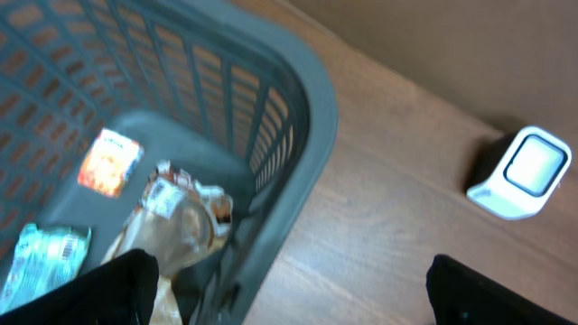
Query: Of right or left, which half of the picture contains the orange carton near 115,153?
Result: left
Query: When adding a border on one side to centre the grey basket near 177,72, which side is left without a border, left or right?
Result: right
